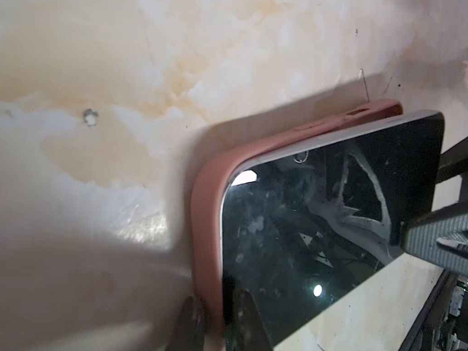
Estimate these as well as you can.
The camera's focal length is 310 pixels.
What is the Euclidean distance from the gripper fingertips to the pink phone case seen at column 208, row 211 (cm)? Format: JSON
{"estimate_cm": 3}
